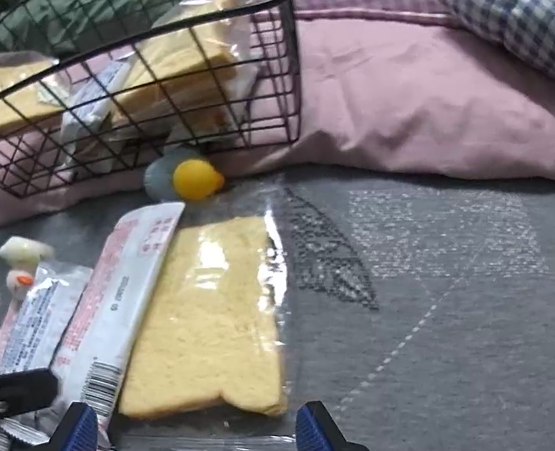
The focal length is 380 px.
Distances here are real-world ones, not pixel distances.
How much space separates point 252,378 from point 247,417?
0.072ft

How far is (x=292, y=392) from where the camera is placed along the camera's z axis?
0.174m

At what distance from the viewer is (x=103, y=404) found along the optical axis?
0.159m

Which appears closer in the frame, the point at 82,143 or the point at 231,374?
the point at 231,374

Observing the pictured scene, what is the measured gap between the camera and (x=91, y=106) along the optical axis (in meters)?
0.230

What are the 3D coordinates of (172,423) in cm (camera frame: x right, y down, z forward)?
(-5.1, 10.0, 17.0)

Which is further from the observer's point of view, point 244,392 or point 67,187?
point 67,187

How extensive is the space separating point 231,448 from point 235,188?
16.2 cm

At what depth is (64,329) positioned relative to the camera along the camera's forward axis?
0.192m

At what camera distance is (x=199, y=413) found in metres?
0.172

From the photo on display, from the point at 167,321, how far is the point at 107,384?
0.046m

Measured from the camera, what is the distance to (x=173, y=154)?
24.8cm

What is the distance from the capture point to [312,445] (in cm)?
9.4

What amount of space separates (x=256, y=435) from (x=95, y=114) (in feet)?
0.718

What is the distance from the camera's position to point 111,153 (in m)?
0.270

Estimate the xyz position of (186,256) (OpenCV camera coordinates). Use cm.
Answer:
(-5.0, 1.7, 20.9)
